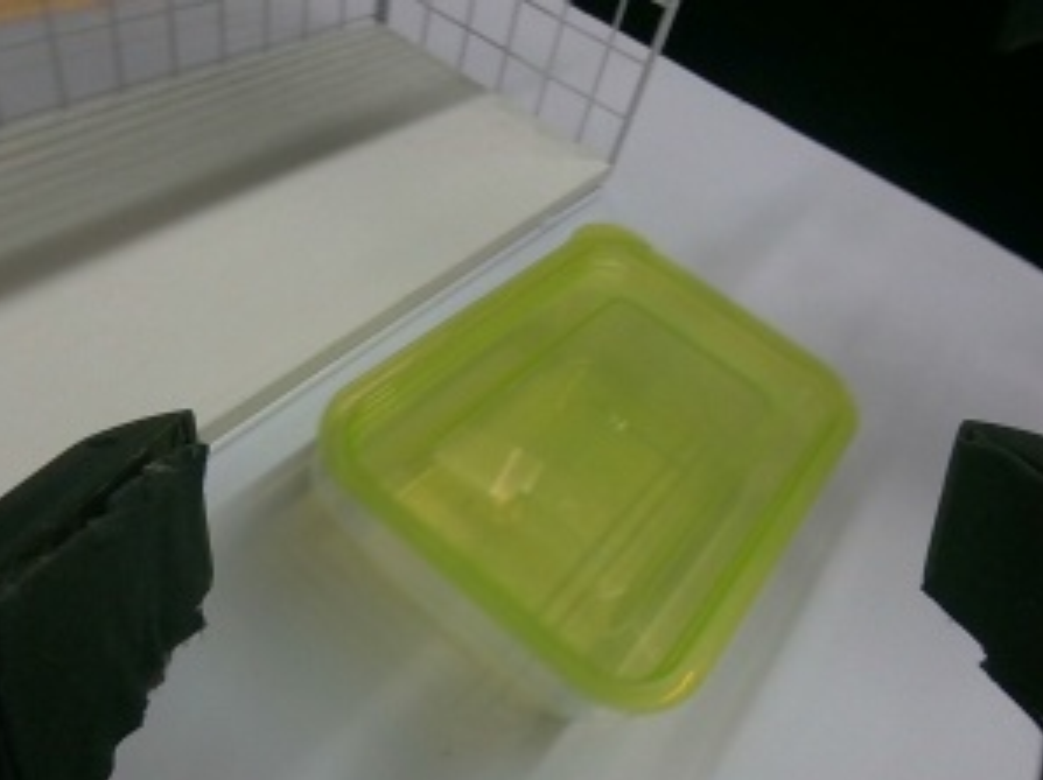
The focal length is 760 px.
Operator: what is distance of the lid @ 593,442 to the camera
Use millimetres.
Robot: Approximately 268 mm
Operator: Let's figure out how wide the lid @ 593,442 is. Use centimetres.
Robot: Approximately 11.0 cm
